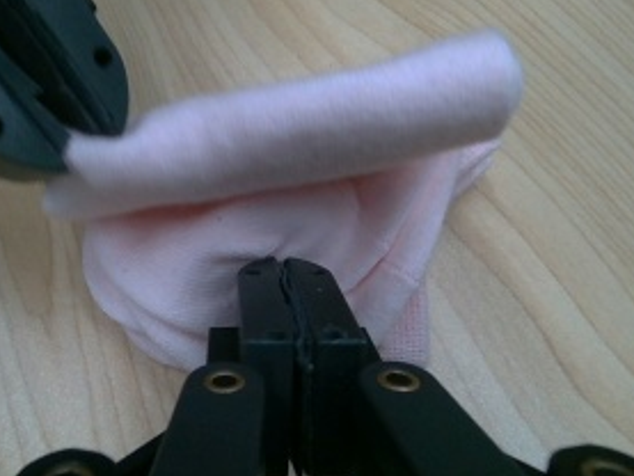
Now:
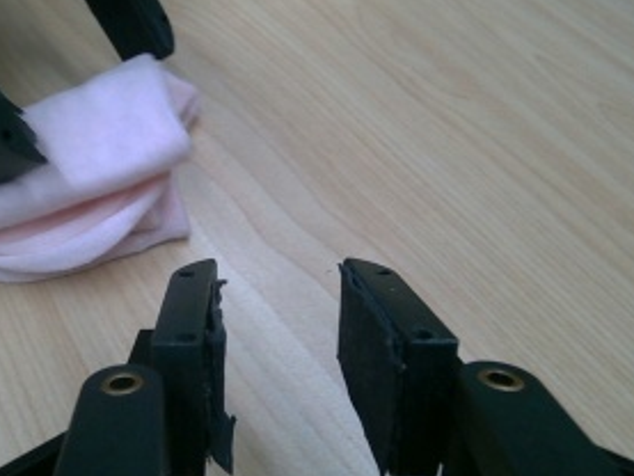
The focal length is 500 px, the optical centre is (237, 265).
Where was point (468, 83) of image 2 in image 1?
out of view
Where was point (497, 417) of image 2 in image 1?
on the gripper
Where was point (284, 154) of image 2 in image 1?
[598, 243]
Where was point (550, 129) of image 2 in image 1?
out of view
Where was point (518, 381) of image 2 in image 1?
on the gripper
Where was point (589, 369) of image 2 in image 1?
out of view
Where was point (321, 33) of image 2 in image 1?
out of view
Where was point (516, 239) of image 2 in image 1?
out of view
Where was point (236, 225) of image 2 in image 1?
[535, 358]
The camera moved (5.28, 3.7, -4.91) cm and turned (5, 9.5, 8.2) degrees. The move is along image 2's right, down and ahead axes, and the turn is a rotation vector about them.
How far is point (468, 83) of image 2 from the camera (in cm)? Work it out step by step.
In image 1: out of view, so can't triangulate
Depth: about 23.1 cm
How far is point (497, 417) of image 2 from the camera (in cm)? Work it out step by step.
In image 1: it moves with the camera, so can't triangulate
Depth: about 6.0 cm
